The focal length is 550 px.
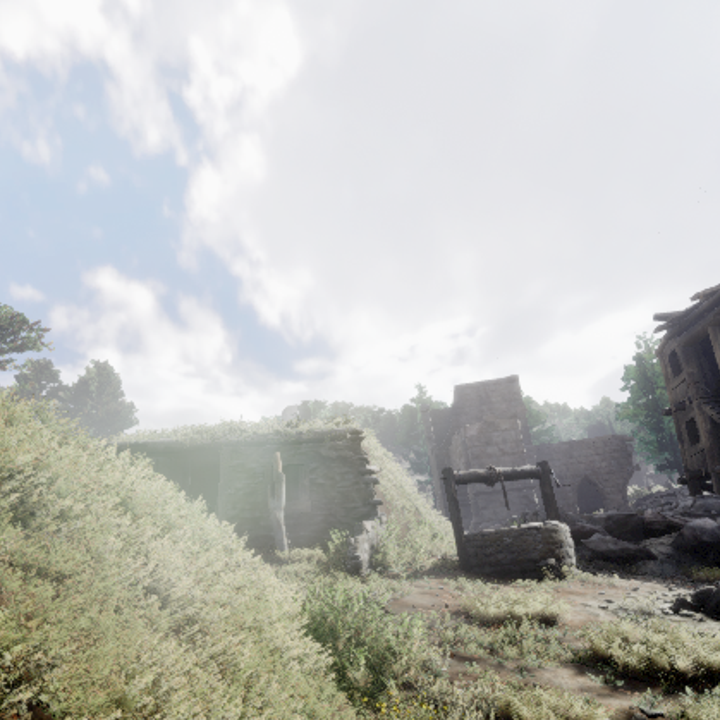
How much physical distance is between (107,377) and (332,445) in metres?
44.1

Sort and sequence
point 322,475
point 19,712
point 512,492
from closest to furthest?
point 19,712 → point 322,475 → point 512,492

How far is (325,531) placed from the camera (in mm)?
12333

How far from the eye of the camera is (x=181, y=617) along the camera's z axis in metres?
3.01

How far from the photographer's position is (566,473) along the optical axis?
35942 millimetres

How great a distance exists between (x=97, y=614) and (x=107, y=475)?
4.14 ft

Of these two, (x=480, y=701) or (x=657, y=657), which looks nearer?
(x=480, y=701)

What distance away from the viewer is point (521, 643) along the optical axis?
5.80 m

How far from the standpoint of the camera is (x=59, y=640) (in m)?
1.95

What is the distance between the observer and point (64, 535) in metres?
2.47

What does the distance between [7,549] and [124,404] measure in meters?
50.2

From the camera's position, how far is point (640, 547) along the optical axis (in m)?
11.2

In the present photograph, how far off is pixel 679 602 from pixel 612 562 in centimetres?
369

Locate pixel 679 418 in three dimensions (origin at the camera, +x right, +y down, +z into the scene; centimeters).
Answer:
(1279, 261, 2413)

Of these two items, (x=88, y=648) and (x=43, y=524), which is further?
(x=43, y=524)

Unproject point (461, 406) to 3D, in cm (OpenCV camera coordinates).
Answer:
(637, 330, 3685)

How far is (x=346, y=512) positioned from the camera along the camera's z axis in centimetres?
1240

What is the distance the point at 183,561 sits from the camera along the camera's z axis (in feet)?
11.1

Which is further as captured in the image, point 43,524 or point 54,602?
point 43,524

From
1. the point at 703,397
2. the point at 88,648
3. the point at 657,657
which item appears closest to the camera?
the point at 88,648

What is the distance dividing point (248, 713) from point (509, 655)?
12.2ft

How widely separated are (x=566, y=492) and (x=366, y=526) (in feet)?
94.4

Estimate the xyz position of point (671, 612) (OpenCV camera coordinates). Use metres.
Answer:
(3.99, 3.34, 7.42)
